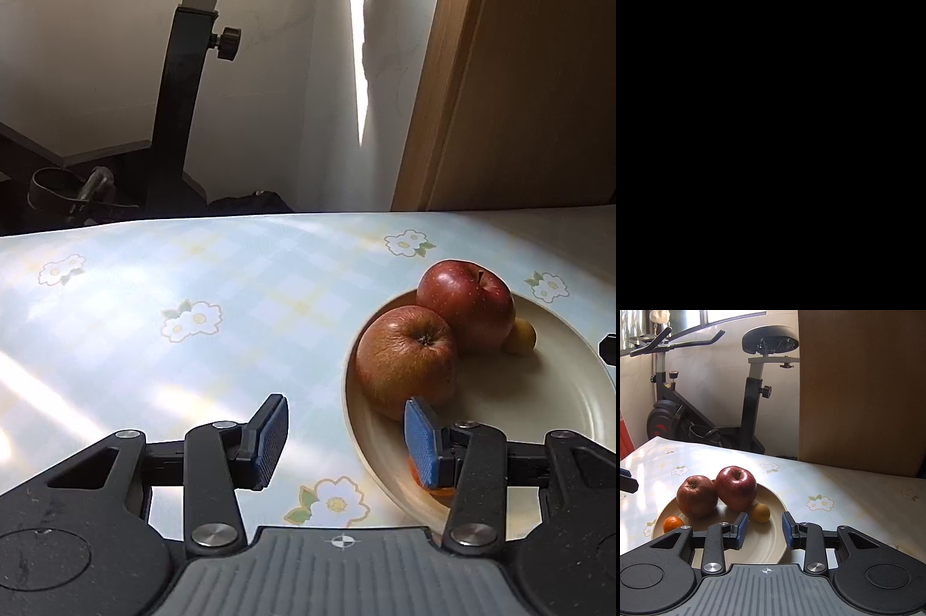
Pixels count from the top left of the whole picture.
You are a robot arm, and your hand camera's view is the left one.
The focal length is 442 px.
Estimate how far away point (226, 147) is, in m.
0.973
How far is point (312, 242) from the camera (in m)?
0.380
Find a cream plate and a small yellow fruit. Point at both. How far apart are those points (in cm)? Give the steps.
Cream plate: at (559, 403), depth ≈ 28.6 cm
Small yellow fruit: at (520, 336), depth ≈ 30.2 cm
Gap across the image ≈ 5.5 cm
Depth gap = 30.2 - 28.6 = 1.6 cm
Distance = sqrt(gap across the image^2 + depth gap^2) = sqrt(5.5^2 + 1.6^2) = 5.7 cm
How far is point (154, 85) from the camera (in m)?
0.796
